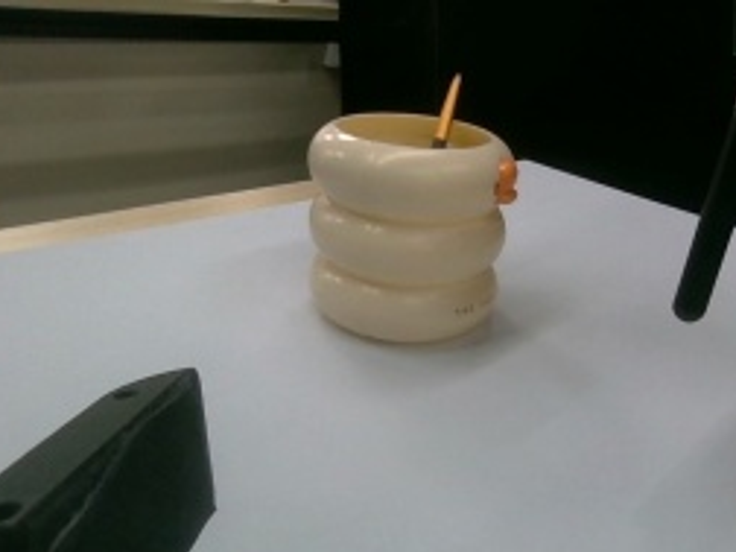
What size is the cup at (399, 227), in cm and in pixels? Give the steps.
Real size: about 9.6 cm
Endpoints: (311, 227), (503, 227)
Size in pixels = 503 - 311 = 192 px
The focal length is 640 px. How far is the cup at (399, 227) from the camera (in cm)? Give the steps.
Distance from the camera = focal length * real size / size in pixels = 640 * 9.6 / 192 = 32.0 cm
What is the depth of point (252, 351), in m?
0.308
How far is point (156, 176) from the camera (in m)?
1.529
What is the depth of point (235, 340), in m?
0.316
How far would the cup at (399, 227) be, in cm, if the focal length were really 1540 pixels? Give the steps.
Distance from the camera = focal length * real size / size in pixels = 1540 * 9.6 / 192 = 77.0 cm
